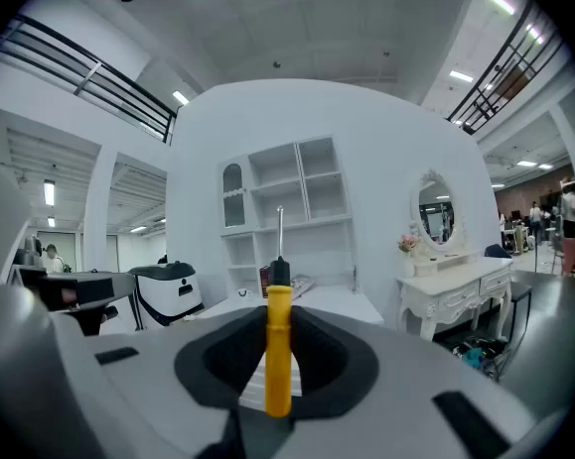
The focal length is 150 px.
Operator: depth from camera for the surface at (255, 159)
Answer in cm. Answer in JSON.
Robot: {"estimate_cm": 123.5}
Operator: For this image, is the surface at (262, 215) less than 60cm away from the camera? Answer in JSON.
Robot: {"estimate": false}
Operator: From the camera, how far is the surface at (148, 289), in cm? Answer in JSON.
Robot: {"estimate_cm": 86.4}
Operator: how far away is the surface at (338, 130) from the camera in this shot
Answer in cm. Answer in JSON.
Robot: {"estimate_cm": 126.5}
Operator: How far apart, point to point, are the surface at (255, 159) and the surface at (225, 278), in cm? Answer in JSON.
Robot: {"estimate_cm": 105.4}
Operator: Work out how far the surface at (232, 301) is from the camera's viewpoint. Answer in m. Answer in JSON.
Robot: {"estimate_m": 1.015}
